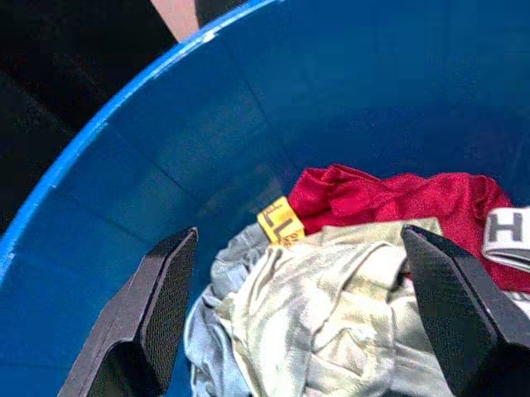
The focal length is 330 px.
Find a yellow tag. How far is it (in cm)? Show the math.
Position in the image: (281, 221)
Opposite edges: (266, 232), (296, 214)
Apparent size = √((296 − 266)² + (232 − 214)²) = 35 px
Real size ≈ 2.9 cm
Distance = focal length × real size / apparent size = 330 × 2.9 / 35 = 27.3 cm
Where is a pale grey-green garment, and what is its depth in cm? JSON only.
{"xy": [331, 313], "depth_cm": 17.5}
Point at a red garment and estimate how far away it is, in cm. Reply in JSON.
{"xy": [388, 198], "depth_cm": 24.1}
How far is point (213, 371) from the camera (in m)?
0.21
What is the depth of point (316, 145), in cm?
26.9
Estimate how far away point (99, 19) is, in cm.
27.9
